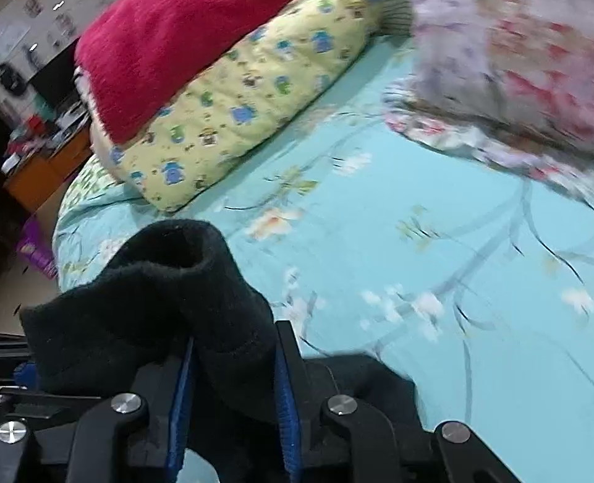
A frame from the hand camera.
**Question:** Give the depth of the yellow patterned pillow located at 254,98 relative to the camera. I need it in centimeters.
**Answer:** I'd say 53.3cm.

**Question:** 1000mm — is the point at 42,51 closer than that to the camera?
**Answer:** Nope

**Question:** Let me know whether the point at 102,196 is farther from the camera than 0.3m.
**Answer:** Yep

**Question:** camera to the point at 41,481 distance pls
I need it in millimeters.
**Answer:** Its depth is about 56mm.

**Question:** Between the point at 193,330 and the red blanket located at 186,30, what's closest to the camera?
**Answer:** I'd say the point at 193,330.

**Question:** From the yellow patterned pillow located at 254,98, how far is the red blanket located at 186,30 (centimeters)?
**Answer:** They're about 15.4cm apart.

